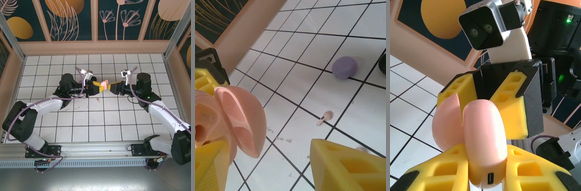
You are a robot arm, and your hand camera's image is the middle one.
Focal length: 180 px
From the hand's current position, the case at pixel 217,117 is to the left.
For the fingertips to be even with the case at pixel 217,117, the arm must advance 1 cm.
